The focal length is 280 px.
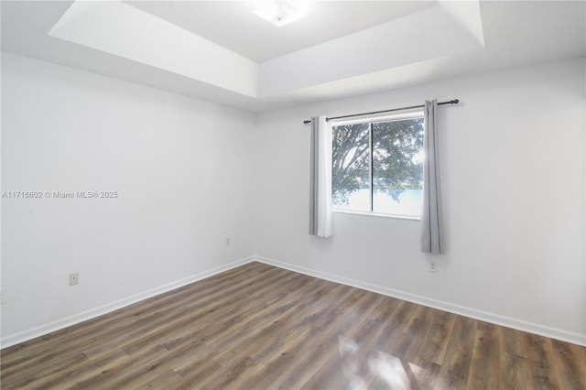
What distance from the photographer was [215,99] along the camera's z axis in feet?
12.0

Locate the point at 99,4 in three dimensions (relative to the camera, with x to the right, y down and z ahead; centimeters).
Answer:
(-147, -145, 215)

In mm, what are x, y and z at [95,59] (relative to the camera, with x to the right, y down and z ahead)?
(-1672, -1152, 2391)

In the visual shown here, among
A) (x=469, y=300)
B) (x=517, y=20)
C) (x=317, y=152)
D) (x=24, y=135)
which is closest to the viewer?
(x=517, y=20)

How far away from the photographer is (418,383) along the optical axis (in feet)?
6.11

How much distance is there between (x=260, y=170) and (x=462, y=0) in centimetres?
317

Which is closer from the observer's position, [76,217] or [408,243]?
[76,217]

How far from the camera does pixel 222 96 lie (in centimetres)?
352

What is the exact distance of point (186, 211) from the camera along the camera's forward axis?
3.56m

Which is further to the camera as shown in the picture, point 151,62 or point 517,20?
point 151,62

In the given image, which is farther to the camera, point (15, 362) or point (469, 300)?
point (469, 300)

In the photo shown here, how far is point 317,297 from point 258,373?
1.37 meters

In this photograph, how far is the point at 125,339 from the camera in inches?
92.9

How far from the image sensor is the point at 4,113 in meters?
2.23

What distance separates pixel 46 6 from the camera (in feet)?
5.58

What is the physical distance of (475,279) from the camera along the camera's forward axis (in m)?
2.76

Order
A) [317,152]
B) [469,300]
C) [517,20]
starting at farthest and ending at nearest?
[317,152] > [469,300] > [517,20]

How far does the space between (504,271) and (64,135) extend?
4212 mm

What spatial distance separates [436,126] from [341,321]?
2.16 meters

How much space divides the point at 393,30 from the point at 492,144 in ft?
4.61

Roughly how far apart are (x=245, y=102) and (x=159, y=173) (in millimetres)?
1441

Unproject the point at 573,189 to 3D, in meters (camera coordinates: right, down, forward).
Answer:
(2.33, -0.05, 2.34)

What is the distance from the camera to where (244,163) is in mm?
4328
